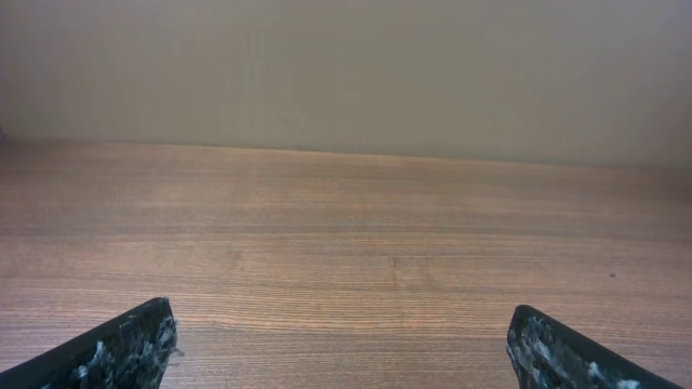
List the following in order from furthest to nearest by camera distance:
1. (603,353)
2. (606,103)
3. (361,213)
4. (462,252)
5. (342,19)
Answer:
(606,103)
(342,19)
(361,213)
(462,252)
(603,353)

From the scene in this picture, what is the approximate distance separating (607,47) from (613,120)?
0.137 meters

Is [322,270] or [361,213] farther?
[361,213]

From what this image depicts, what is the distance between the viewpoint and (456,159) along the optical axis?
637mm

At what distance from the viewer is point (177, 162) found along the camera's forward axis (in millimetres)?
553

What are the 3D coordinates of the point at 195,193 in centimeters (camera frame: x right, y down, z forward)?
(-20.5, -0.2, 47.5)

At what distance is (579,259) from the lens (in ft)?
1.325

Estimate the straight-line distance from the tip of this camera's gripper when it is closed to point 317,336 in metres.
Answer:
0.214

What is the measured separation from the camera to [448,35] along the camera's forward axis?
0.548 m

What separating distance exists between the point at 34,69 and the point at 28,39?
4.5 cm

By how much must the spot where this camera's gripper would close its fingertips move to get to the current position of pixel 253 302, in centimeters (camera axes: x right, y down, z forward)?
(-8.3, 6.3, 22.3)

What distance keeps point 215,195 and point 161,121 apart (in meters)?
0.230

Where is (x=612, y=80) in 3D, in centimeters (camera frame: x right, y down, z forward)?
(45.2, -19.6, 58.9)

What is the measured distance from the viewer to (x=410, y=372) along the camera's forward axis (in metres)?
0.268

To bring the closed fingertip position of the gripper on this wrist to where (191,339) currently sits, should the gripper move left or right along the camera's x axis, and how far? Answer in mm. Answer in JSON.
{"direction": "left", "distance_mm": 123}

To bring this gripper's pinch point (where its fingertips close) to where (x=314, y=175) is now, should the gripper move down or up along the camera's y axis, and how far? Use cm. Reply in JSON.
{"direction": "up", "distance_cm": 6.4}

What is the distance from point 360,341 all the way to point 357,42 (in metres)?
0.446

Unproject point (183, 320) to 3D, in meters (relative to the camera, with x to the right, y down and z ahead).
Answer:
(-0.138, 0.106, 0.295)

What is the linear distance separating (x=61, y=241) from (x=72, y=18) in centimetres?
36.3

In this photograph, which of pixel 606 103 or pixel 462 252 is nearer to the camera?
pixel 462 252

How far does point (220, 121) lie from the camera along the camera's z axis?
60.7 centimetres

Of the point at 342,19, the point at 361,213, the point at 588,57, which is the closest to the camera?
the point at 361,213

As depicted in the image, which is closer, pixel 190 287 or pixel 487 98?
pixel 190 287

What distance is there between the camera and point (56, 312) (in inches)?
11.50

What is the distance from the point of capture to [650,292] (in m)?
0.365

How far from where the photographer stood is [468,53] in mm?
562

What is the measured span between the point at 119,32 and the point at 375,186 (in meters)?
0.457
